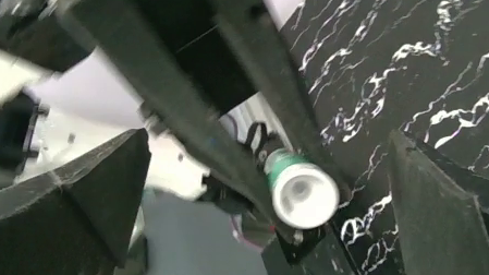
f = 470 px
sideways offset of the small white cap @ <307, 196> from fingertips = Right by 0.5 inches.
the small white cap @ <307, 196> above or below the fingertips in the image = Below.
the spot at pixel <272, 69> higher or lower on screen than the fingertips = Higher.
